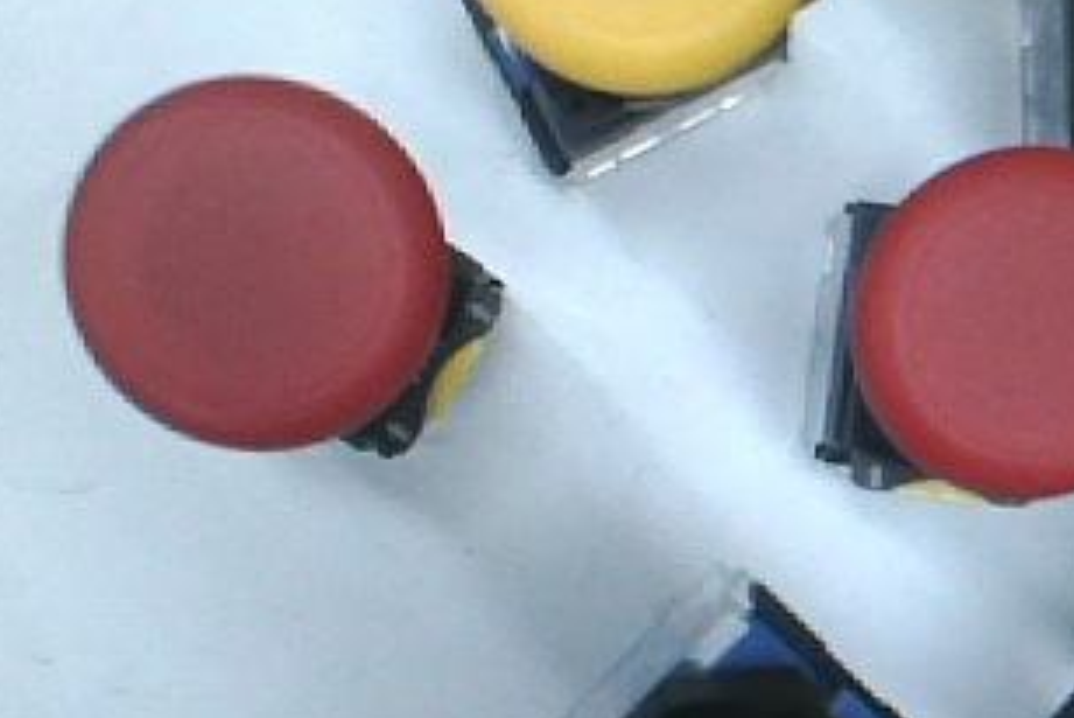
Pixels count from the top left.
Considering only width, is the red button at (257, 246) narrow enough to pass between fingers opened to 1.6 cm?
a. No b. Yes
a.
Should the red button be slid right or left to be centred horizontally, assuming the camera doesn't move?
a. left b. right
b.
